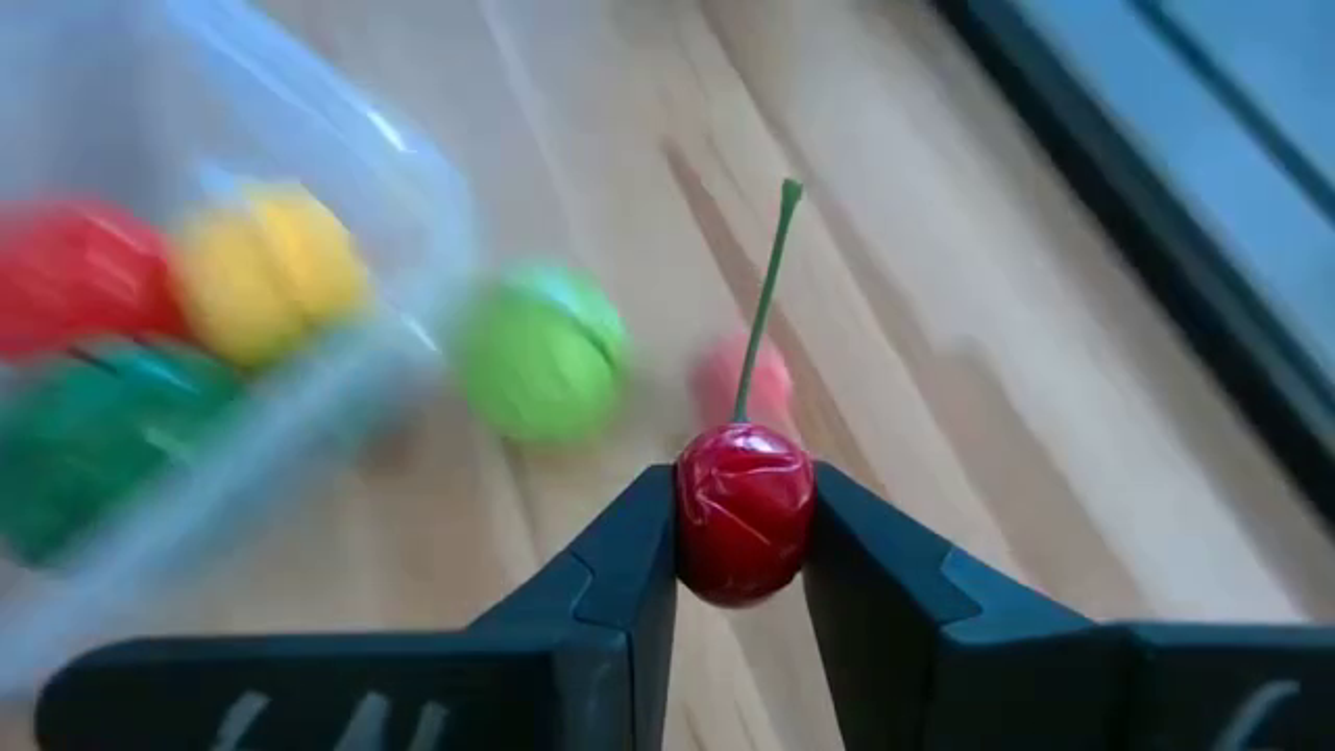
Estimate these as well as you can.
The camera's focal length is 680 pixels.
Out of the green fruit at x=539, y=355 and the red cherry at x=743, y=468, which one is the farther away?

The green fruit

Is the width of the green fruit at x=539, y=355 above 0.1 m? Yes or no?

No

